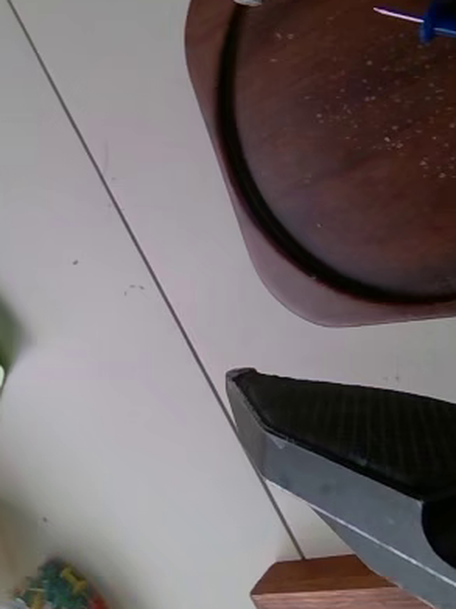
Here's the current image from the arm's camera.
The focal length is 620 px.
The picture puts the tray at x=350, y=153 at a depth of 15.0 centimeters.
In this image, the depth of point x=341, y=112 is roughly 14.8 centimeters.
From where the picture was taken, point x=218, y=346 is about 21.1 centimeters away.
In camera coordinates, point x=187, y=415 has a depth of 23.4 centimeters.
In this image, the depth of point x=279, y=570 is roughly 22.1 centimeters.
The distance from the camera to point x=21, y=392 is 30.9 centimeters.
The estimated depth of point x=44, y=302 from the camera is 26.8 centimeters.
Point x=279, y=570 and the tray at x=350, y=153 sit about 15.0 centimeters from each other.
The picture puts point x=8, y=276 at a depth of 27.8 centimeters.
